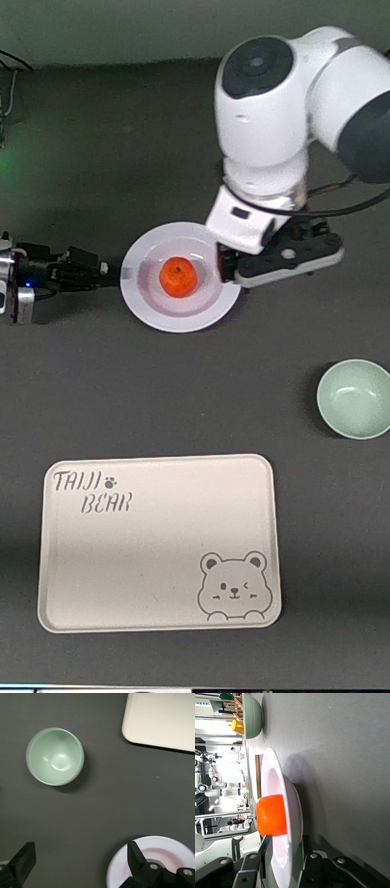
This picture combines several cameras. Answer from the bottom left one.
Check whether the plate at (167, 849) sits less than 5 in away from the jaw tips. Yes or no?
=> no
